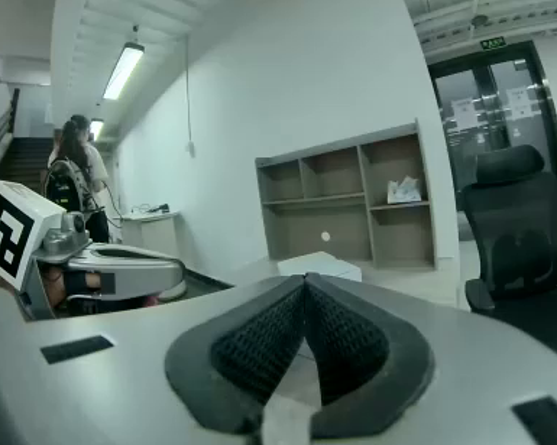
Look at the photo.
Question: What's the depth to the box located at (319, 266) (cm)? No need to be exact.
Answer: ~94 cm.

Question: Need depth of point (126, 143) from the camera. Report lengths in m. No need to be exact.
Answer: ~3.52 m.

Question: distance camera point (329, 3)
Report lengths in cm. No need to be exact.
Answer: ~81 cm.

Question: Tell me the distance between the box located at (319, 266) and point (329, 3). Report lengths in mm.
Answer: ~1406 mm.

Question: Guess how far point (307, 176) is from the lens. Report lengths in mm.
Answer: ~1085 mm.

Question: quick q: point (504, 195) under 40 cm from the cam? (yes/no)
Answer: No.

